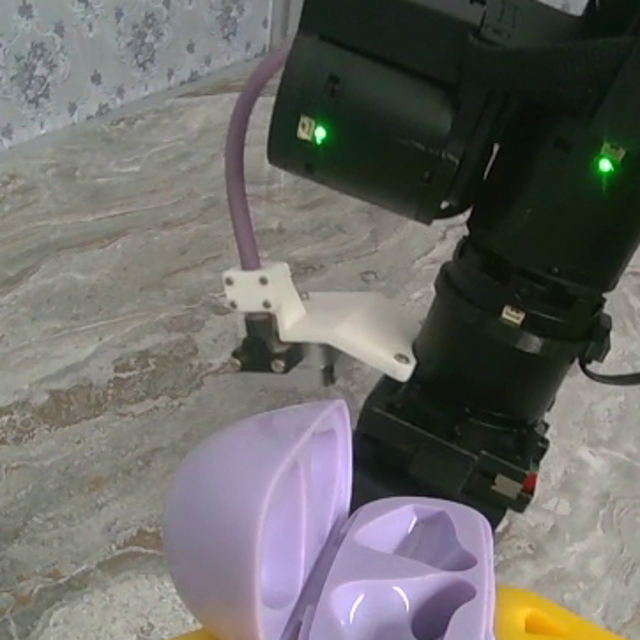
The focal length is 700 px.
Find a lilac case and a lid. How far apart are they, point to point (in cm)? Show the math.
Lilac case: at (384, 589), depth ≈ 7.9 cm
Lid: at (259, 499), depth ≈ 6.6 cm
Offset across the image ≈ 1.8 cm
Depth offset = 7.9 − 6.6 = 1.3 cm
Straight-line distance = √(offset across the image² + depth offset²) = √(1.8² + 1.3²) = 2.2 cm
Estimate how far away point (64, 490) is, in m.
0.332
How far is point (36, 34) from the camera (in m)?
0.518
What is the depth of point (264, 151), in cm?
58.2
